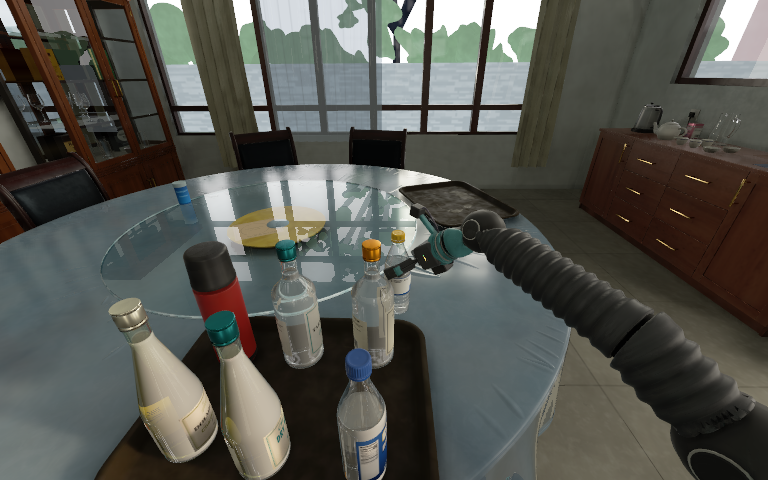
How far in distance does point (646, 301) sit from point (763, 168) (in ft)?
3.06

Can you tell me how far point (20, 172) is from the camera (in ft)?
4.62

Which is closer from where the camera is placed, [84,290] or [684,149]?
[84,290]

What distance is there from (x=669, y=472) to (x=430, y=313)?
3.928ft

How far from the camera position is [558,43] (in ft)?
10.28

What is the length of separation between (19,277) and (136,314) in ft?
3.17

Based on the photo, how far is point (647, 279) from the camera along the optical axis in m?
2.20

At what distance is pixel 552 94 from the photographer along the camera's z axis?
331.9 centimetres

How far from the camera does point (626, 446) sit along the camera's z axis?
1.22 metres

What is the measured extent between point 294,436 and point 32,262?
113.7cm

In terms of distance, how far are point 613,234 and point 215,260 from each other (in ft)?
10.78

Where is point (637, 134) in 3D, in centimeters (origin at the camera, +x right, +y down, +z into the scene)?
(218.8, -91.0, 267.7)

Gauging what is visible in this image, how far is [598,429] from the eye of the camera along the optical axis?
4.185 feet

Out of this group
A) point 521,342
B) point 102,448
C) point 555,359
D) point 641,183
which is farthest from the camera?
point 641,183

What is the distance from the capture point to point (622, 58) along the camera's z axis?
324.9cm

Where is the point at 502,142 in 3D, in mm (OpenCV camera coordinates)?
(1402, -1153, 3669)

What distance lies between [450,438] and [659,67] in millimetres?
3955

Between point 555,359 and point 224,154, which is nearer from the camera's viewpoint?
point 555,359

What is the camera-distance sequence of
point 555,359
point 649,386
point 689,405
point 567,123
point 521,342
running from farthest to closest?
point 567,123 → point 521,342 → point 555,359 → point 649,386 → point 689,405

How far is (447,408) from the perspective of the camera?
561 mm

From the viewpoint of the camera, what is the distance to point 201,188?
65.14 inches

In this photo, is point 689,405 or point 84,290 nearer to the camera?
point 689,405

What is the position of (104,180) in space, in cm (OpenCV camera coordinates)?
(-220.0, -46.8, 244.1)
